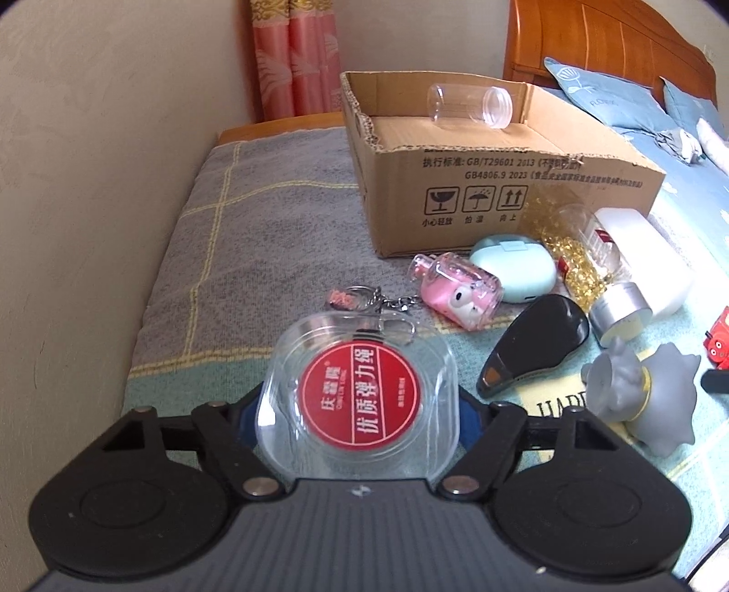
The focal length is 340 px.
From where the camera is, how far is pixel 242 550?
0.04 metres

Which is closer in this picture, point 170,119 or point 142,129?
point 142,129

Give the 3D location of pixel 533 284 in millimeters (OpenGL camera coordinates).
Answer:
(102, 12, -182)

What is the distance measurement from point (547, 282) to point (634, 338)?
0.262 feet

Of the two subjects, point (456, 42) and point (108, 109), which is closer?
point (108, 109)

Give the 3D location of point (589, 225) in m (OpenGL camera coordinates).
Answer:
(0.148, 0.052, -0.178)

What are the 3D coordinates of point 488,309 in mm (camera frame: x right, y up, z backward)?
(67, -2, -170)

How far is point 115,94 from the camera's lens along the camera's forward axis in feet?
0.50

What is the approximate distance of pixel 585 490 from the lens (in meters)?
0.05

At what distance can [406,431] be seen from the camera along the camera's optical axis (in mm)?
109

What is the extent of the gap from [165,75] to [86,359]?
0.26 m

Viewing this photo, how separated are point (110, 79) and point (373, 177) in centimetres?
19.7

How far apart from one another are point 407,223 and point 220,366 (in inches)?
5.24

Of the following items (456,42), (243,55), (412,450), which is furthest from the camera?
(456,42)

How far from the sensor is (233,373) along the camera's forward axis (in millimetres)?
168

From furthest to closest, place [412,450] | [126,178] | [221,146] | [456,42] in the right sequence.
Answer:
[456,42], [221,146], [126,178], [412,450]

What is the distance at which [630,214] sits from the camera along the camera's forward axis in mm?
197

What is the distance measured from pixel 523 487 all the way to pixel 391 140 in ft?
1.06

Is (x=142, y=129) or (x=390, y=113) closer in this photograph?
(x=142, y=129)

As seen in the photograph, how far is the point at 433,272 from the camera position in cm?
17.6

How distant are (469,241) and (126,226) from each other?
9.15 inches

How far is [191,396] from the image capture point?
0.16 meters

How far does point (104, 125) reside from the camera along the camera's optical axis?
0.15 m
